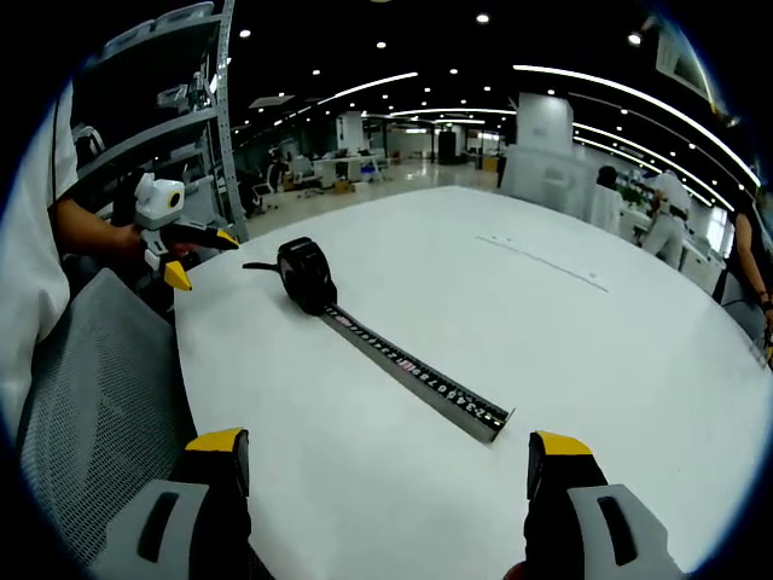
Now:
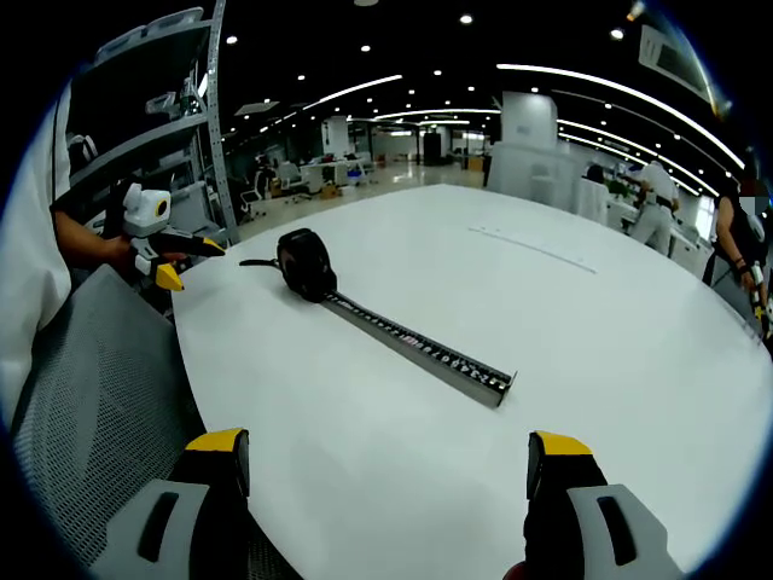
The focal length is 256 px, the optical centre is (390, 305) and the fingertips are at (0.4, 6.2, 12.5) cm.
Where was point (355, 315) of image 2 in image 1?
[353, 333]
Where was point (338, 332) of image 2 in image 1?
[336, 348]
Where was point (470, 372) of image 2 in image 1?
[466, 405]
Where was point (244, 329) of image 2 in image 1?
[244, 335]
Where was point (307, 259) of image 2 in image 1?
[306, 271]
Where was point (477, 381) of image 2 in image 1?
[472, 415]
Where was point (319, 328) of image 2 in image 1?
[317, 341]
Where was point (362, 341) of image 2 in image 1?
[359, 360]
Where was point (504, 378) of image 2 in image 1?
[500, 414]
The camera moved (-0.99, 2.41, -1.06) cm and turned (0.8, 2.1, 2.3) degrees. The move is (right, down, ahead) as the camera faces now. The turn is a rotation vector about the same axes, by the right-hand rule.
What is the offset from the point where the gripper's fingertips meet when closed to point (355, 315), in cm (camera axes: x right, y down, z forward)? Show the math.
Same point in image 1: (353, 333)
Lens distortion: small
With the camera's turn undone = (353, 333) rotated by (-0.8, -2.1, -2.3) degrees = (345, 338)
Parallax in y = 338 − 315 = 23 px
Pixels from centre = 338 − 305 = 33 px
Depth = (focal length × move down − pixels from centre × move ahead) / parallax = (256 × 2.41 − 33 × (-1.06)) / 23 = (616.96 − (-34.98)) / 23 = 651.94 / 23 = 28.3 cm
Right of the camera = (x − centre x) × depth / focal length = (355 − 390) × 28.3 / 256 = -3.9 cm
Down from the camera = (y − centre y) × depth / focal length = (315 − 305) × 28.3 / 256 = 1.1 cm
From the fingertips = (right, down, depth) − fingertips = (-3.9, 1.1, 28.3) − (0.4, 6.2, 12.5) = (-4.3, -5.1, 15.8) cm
Between the fingers? no
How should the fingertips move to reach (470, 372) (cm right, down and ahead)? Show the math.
Same point in image 1: (466, 405)
Lens distortion: too large to triangulate
Depth by eye ≈ 20.2 cm
Right of the camera ≈ 6.7 cm
Down from the camera ≈ 5.6 cm
From the fingertips = (right, down, depth) − fingertips = (6.7, 5.6, 20.2) − (0.4, 6.2, 12.5) = (6.3, -0.6, 7.7) cm
Between the fingers? no
